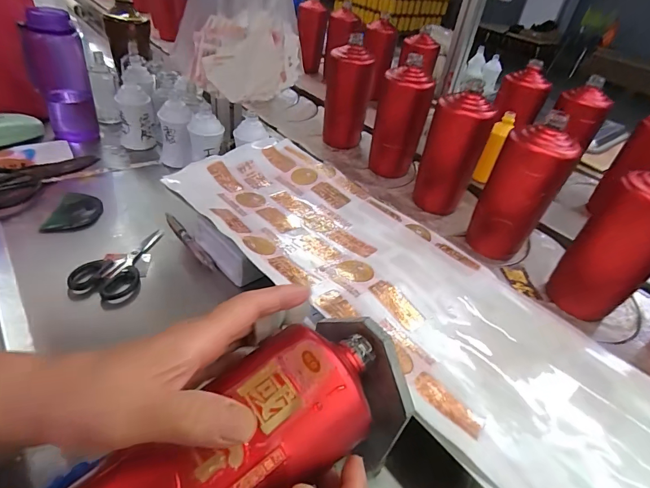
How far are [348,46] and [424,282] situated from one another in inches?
18.01

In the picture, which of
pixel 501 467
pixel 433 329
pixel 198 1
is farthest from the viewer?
pixel 198 1

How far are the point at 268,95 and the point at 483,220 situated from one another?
379mm

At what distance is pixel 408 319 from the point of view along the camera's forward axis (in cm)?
38.0

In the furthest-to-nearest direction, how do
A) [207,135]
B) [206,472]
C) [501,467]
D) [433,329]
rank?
[207,135] → [433,329] → [501,467] → [206,472]

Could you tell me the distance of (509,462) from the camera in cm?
28.3

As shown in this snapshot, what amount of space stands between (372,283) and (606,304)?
0.285 metres

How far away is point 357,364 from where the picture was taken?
254mm

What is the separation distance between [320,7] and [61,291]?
0.913 meters

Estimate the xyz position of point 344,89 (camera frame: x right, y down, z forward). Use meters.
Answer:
(0.036, -0.287, 0.698)

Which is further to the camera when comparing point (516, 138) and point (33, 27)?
point (33, 27)

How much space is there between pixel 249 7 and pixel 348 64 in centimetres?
21.4

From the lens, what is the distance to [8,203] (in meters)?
0.503

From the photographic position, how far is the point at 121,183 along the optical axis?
59.0cm

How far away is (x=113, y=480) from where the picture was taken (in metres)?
0.192

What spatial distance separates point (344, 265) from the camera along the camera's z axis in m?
0.425

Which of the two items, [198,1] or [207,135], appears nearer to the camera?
[198,1]

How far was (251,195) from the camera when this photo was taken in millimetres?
523

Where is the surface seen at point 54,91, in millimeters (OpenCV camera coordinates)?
(-456, -256, 632)

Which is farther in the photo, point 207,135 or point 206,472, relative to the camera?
point 207,135

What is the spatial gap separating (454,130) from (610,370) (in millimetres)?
342

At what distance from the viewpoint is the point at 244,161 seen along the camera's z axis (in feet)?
1.866

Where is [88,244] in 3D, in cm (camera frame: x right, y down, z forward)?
(-31.9, 0.0, 50.6)
